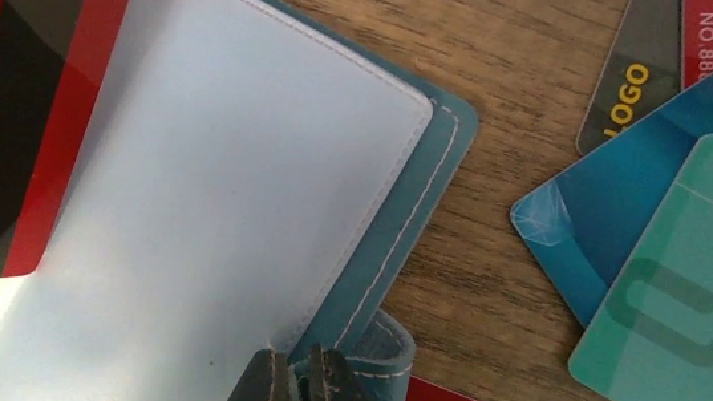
For the blue card located at (580, 222) to get to the card holder located at (262, 174), it must be dragged across the image to the left.
For the card holder located at (262, 174) to get to the teal card located at (645, 351), it must be dragged across the image to the right.
The vertical direction in the image that takes the gripper toward the card holder located at (262, 174) is up.
